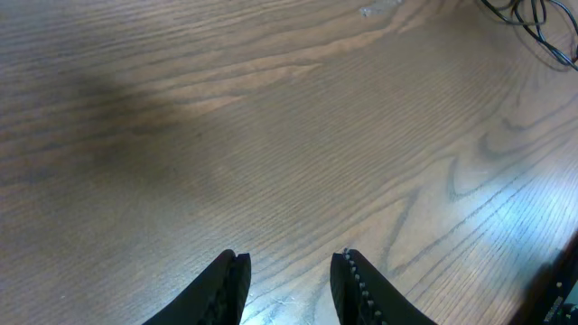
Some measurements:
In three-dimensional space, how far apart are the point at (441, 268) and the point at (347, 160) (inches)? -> 6.4 inches
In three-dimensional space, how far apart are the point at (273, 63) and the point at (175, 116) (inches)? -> 4.6 inches
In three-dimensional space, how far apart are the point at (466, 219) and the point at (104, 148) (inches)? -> 15.5 inches
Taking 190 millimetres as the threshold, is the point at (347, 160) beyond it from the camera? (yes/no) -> Yes
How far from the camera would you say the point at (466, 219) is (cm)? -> 35.8 centimetres
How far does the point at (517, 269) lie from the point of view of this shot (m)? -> 0.369 metres
